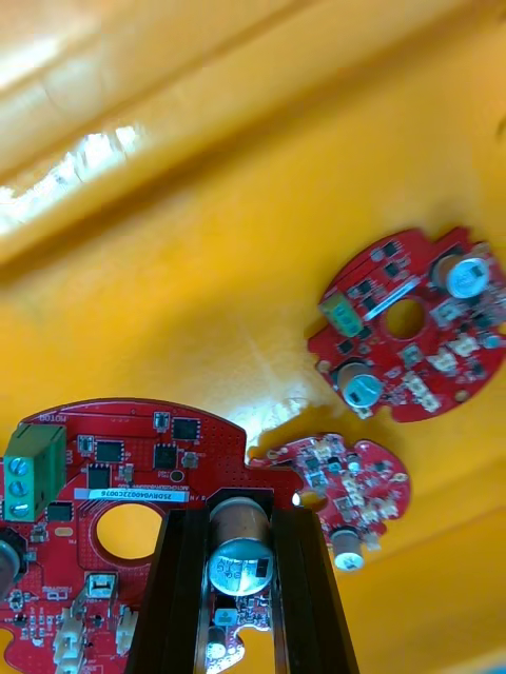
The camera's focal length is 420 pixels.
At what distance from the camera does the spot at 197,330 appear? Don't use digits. one hundred eighty-six millimetres
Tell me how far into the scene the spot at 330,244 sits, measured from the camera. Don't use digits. one hundred seventy-six millimetres
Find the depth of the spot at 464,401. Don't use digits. two hundred millimetres
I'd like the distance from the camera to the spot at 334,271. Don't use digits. one hundred eighty-one millimetres
